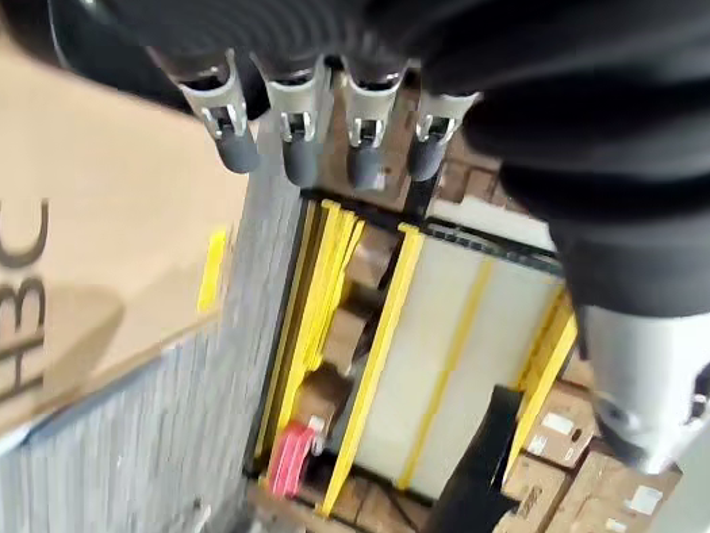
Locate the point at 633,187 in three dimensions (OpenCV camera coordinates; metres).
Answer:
(0.043, -0.012, 0.068)

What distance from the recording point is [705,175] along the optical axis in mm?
65

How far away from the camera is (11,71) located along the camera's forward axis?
0.24 metres

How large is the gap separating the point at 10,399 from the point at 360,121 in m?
0.33

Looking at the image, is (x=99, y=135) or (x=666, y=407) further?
(x=99, y=135)

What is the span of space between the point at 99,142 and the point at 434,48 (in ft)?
1.01

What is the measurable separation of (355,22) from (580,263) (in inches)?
2.43

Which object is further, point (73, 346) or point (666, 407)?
point (73, 346)

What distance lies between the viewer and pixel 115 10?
7.5cm

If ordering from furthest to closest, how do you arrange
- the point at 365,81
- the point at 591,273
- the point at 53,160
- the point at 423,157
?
the point at 53,160
the point at 423,157
the point at 365,81
the point at 591,273

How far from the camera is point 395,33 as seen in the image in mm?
64

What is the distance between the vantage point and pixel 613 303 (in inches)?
3.46

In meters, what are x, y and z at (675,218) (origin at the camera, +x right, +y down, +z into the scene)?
(0.050, -0.007, 0.068)

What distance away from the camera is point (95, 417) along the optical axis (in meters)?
1.15

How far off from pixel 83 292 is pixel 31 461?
98.8 cm

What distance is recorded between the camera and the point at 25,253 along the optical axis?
276mm

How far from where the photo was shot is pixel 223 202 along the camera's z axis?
47.3cm

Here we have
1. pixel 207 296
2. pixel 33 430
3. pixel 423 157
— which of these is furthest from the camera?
pixel 207 296

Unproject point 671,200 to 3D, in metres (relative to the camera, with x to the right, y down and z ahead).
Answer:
(0.049, -0.010, 0.068)

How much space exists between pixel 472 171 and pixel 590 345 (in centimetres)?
174.7

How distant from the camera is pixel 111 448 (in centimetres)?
125.0

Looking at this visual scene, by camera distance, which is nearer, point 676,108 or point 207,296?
point 676,108

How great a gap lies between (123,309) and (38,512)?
3.606 feet
